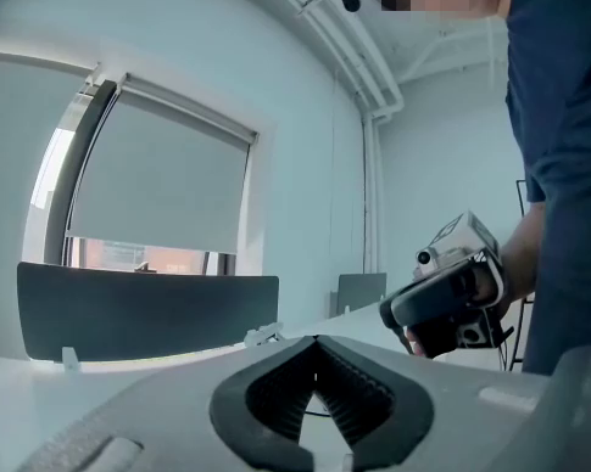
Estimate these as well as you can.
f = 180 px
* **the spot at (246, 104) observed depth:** 823 millimeters
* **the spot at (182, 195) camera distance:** 753 millimeters
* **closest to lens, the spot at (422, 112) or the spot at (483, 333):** the spot at (483, 333)
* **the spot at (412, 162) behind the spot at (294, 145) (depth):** 632 millimeters
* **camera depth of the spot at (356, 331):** 770 millimeters
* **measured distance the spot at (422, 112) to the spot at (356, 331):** 2403 millimeters
